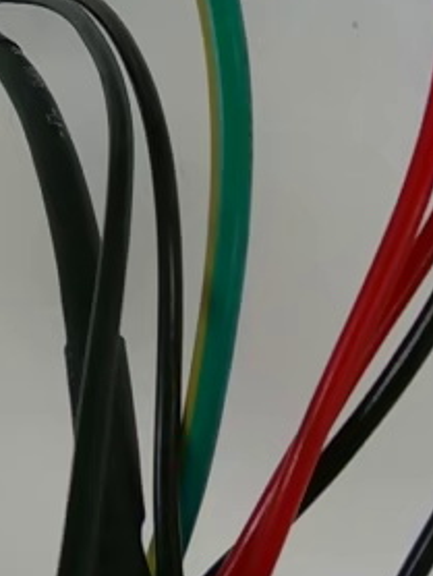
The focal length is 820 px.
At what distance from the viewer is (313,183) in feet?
0.871

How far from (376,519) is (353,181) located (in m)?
0.107

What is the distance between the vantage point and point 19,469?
298mm

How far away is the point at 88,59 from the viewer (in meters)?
0.291

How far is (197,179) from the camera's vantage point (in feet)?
0.909

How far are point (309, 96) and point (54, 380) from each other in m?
0.134

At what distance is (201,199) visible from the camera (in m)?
0.277

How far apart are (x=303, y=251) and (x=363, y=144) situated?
0.039m

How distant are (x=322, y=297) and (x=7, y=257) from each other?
0.387 ft

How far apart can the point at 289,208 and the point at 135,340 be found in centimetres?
7.0

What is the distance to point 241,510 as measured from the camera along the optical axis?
27.3 centimetres

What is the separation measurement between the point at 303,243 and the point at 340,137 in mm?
36

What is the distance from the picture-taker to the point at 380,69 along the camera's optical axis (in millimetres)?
259

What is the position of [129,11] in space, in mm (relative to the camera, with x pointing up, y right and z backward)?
(97, -31, -285)

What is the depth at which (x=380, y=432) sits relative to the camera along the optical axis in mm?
259

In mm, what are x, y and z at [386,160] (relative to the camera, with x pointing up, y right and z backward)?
(40, 53, -259)

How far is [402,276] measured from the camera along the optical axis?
0.095m

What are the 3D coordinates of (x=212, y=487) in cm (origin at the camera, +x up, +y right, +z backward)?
(-6.8, -0.2, -27.5)
